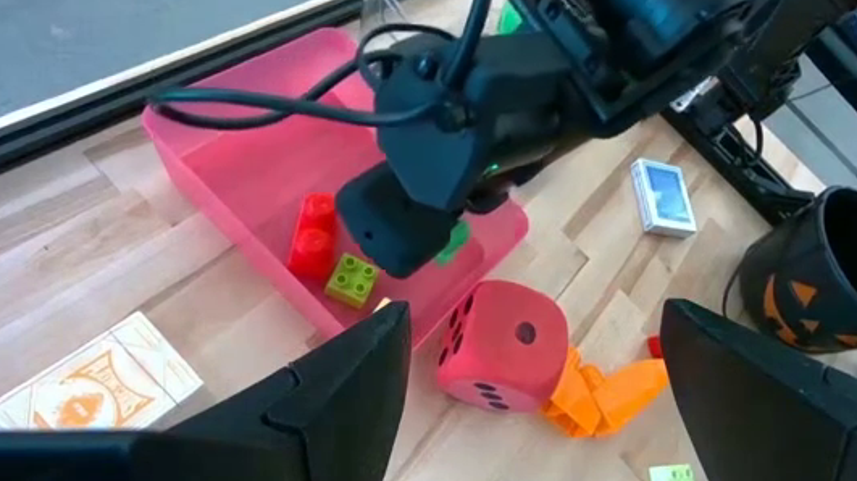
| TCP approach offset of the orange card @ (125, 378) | 17.7 centimeters. |
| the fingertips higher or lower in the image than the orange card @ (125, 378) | Higher. |
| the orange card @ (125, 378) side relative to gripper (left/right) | Left. |
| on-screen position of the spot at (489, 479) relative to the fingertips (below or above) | Below. |
